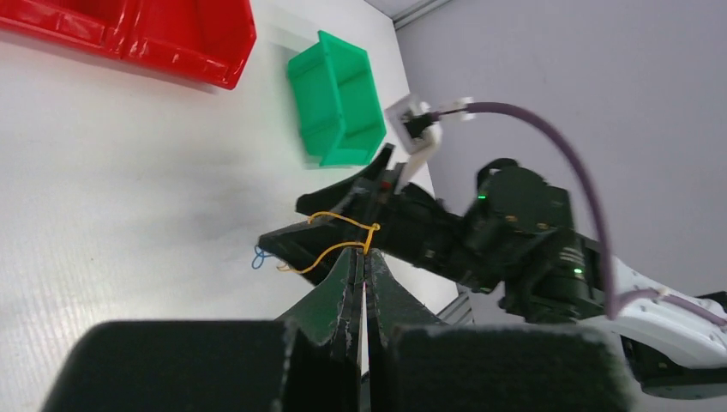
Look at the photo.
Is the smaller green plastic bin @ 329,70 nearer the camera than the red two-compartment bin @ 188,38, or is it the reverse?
red two-compartment bin
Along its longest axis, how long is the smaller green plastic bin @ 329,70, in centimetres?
19.1
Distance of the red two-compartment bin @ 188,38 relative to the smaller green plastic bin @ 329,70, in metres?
0.174
